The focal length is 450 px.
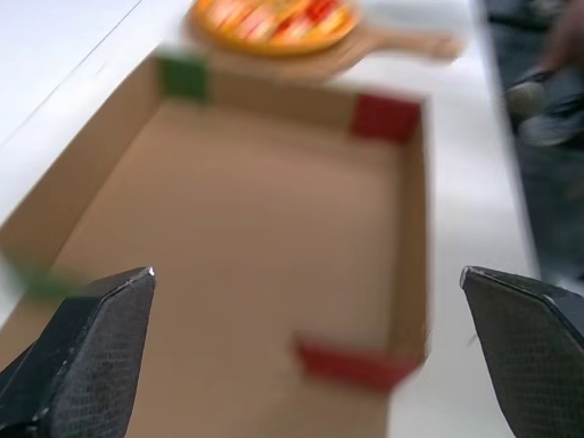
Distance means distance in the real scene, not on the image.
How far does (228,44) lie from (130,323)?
0.407 metres

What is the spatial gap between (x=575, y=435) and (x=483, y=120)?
408 mm

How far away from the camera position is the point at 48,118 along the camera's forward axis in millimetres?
366

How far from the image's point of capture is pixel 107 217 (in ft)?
0.995

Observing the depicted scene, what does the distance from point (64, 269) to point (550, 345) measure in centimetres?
27.2

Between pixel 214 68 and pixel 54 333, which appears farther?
pixel 214 68

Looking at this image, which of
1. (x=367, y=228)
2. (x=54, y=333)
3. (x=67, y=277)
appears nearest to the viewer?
(x=54, y=333)

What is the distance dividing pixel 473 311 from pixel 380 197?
0.251 meters

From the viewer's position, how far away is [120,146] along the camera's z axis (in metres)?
0.335

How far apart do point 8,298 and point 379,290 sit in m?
0.228

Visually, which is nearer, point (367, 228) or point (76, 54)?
point (367, 228)

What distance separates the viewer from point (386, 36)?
1.615ft

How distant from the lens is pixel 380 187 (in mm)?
354

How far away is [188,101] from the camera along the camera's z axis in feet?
1.283

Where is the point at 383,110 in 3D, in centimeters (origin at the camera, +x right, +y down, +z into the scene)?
(7.2, -8.5, 36.1)

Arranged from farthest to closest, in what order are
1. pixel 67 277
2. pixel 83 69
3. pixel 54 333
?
pixel 83 69
pixel 67 277
pixel 54 333

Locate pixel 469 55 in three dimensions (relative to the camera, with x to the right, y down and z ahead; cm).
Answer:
(19.5, -18.0, 50.8)

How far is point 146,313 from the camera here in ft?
0.308

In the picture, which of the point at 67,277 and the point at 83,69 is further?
the point at 83,69

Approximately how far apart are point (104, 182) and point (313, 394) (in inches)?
8.23

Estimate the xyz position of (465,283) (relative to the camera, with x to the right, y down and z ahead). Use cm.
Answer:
(4.0, 1.5, 10.4)

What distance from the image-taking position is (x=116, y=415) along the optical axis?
73 mm

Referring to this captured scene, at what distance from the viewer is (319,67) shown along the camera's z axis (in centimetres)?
43.6
